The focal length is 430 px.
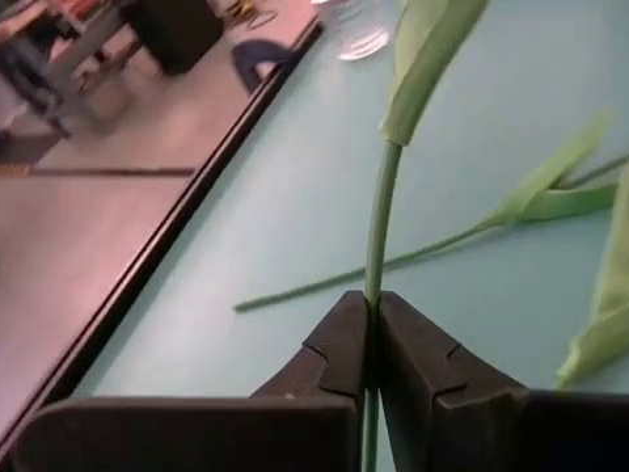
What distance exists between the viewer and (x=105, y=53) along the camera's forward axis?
3533 millimetres

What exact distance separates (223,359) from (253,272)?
0.228 feet

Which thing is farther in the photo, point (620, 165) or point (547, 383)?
point (620, 165)

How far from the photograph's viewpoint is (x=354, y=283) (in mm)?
276

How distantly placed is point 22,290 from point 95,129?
5.279 ft

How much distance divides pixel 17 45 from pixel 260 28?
5.345 ft

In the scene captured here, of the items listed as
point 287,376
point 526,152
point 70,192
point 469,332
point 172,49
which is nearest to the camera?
point 287,376

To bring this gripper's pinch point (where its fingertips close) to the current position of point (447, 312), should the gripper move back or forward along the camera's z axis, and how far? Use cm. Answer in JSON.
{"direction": "forward", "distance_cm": 12.7}

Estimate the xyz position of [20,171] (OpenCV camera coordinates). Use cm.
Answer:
(-237.4, -52.4, 351.1)

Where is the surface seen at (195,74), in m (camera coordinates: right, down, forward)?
(-0.900, -1.235, 3.278)

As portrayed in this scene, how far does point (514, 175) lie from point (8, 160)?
4.534 meters

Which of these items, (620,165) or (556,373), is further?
(620,165)

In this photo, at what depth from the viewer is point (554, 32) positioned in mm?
350

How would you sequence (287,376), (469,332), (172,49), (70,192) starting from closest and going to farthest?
(287,376)
(469,332)
(70,192)
(172,49)

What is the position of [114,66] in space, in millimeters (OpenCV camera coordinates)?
(-1653, -1409, 3584)

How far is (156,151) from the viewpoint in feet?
8.849

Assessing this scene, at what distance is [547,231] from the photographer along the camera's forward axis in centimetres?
24.0

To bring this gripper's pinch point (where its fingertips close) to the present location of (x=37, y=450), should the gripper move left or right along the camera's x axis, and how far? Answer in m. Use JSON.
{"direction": "left", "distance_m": 0.038}

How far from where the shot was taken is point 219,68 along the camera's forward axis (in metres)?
3.131

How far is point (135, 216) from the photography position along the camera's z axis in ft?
7.485

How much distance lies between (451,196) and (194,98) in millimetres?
2983

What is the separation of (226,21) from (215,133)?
63.38 inches

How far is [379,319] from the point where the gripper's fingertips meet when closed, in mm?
20

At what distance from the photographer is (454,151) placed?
31.3cm

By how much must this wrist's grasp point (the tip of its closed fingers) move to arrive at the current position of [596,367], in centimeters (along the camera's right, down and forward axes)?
(11.4, 4.0, 7.7)

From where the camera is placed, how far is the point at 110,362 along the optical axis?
0.324 meters

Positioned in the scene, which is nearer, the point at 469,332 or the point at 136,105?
the point at 469,332
